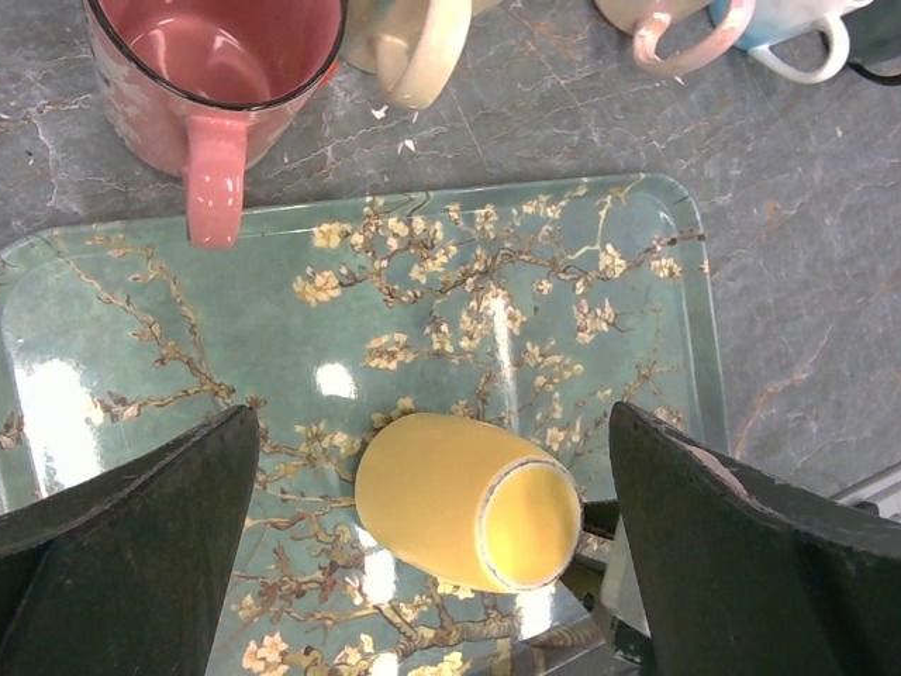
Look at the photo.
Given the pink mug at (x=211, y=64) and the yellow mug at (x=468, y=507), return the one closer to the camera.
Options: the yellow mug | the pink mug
the yellow mug

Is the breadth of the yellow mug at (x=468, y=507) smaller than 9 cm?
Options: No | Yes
Yes

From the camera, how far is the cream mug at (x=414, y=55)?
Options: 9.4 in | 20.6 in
9.4 in

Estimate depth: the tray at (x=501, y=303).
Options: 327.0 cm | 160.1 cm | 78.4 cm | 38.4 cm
38.4 cm

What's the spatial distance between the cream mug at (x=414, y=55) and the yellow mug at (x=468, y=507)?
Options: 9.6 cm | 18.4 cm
18.4 cm

